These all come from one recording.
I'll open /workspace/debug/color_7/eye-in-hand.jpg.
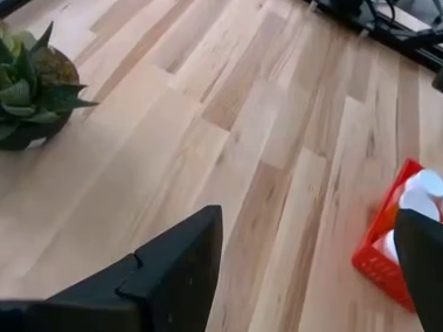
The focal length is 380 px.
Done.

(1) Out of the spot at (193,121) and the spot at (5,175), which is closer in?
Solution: the spot at (5,175)
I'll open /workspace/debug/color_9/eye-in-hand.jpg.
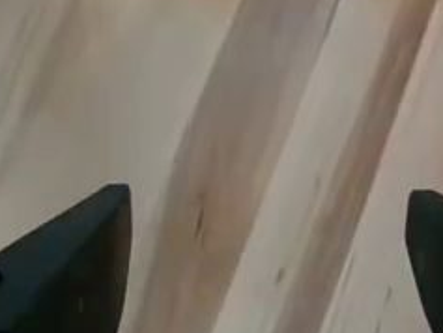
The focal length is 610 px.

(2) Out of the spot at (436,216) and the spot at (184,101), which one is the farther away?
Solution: the spot at (184,101)
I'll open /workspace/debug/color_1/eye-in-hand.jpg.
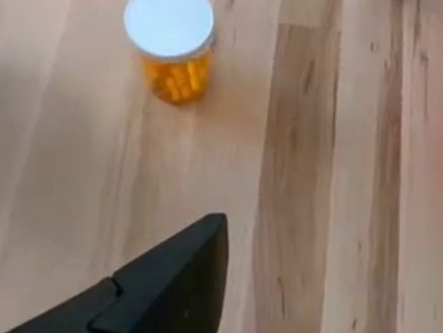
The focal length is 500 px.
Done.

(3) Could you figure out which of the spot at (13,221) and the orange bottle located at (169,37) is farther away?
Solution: the spot at (13,221)
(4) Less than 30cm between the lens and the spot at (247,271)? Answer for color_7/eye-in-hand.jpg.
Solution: nope
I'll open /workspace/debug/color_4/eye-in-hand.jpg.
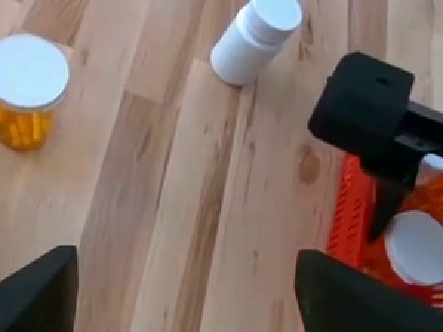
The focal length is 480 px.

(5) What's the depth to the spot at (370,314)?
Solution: 8.1cm
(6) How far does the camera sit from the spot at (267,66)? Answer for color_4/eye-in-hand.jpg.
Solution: 40.5cm
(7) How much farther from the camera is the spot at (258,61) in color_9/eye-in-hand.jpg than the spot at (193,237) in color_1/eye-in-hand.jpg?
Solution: 18.2cm
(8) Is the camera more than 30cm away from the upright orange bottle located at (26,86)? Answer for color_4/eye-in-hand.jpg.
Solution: nope
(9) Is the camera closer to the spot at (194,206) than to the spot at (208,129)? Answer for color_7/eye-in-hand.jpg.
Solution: yep
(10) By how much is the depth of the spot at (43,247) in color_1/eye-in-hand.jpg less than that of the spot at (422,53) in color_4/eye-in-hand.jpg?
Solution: 20.0cm
